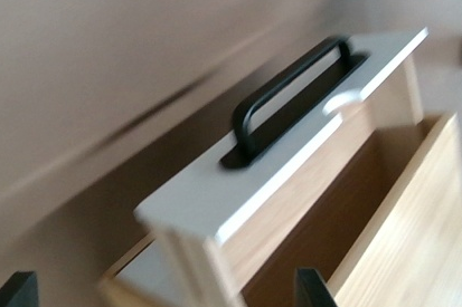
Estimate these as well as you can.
With respect to the fingers, the handle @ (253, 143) is located on the right.
